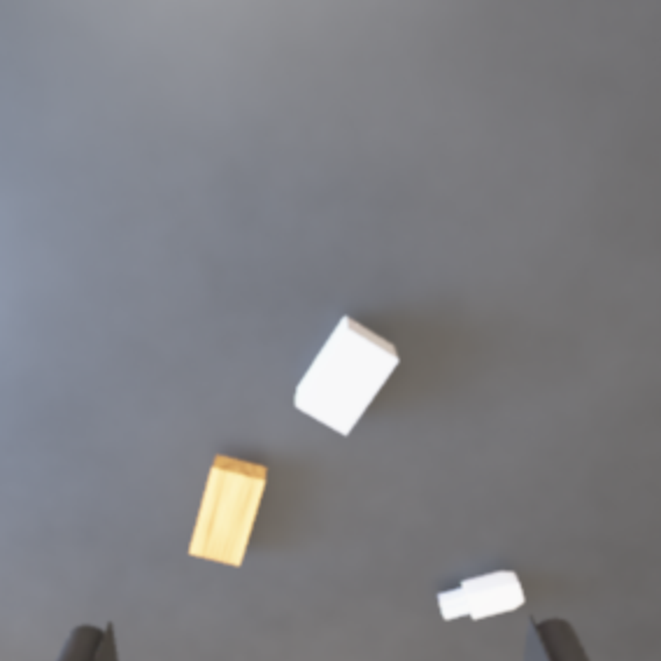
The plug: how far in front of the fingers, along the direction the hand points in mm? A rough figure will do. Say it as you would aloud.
One hundred seventy-seven millimetres
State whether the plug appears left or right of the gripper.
Right
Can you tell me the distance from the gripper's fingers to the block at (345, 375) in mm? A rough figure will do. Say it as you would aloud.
One hundred seventy-two millimetres
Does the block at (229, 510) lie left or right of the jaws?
Left
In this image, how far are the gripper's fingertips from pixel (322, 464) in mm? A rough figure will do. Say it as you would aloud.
Two hundred millimetres
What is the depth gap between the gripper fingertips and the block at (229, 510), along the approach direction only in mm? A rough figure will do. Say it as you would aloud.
One hundred seventy-nine millimetres
